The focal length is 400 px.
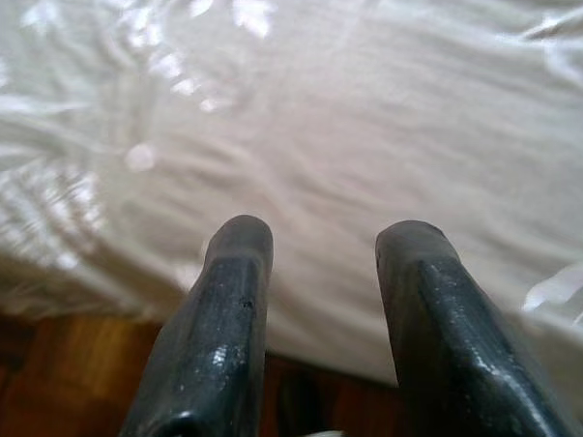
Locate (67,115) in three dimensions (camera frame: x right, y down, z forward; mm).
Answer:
(-164, -75, 291)

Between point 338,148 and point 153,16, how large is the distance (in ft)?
0.59

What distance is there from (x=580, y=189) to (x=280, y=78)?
0.24 metres

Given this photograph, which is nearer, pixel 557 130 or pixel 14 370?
pixel 557 130

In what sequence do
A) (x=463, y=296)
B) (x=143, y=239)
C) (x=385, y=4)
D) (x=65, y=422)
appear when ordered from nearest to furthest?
(x=463, y=296), (x=143, y=239), (x=385, y=4), (x=65, y=422)

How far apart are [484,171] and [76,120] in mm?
302

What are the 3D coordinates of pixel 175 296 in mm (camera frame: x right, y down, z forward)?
(-83, 56, 286)

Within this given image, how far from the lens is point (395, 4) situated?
32.2cm

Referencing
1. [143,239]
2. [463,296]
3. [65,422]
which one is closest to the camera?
[463,296]

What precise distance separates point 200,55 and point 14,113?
0.14 m

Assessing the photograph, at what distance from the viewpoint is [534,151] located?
0.30m

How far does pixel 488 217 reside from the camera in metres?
0.28

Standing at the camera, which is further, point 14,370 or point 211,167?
point 14,370

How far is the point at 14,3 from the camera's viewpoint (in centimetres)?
30.6

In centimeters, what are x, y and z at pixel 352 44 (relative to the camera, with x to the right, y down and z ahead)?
(4.8, -13.7, 31.1)

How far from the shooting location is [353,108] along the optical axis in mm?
299

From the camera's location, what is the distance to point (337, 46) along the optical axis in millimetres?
310

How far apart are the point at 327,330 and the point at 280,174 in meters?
0.12

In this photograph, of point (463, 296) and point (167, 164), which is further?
point (167, 164)

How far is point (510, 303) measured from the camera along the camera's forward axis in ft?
0.89

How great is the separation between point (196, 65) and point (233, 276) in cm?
27.3

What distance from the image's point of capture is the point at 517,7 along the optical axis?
32.6cm

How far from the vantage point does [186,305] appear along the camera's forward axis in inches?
2.56
